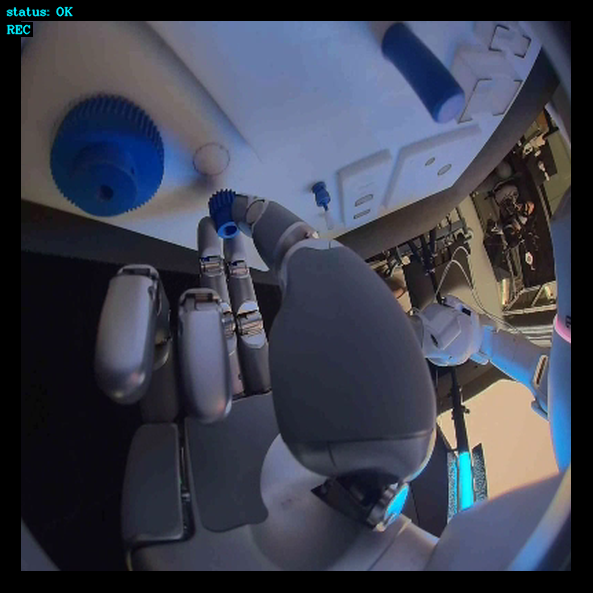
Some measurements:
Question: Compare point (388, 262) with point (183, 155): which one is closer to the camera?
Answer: point (183, 155)

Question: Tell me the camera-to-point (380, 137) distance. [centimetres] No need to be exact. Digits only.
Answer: 12

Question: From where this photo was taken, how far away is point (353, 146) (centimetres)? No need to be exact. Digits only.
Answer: 12

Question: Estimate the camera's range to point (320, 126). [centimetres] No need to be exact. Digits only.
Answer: 9

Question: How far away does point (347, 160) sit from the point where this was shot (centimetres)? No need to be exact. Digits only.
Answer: 14

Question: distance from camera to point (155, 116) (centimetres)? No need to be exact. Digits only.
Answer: 5

